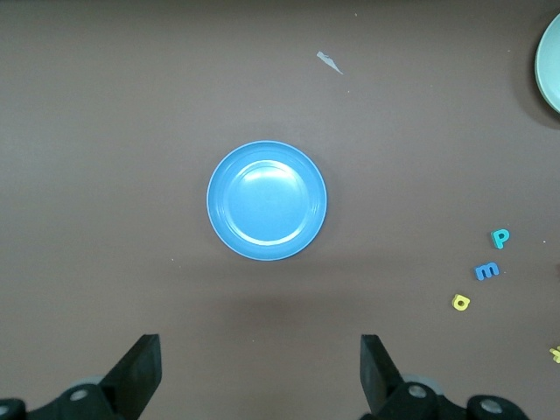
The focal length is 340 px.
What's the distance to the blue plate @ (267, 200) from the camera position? Its depth is about 57.6 centimeters.
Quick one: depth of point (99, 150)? 58.4 centimeters or so.
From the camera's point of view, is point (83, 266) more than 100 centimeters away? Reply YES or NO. NO
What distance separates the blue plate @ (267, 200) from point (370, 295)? Best guess: 24.3 centimeters.
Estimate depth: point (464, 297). About 58.1 centimeters.
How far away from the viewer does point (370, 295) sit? It's roughly 58.9 centimeters from the lens.
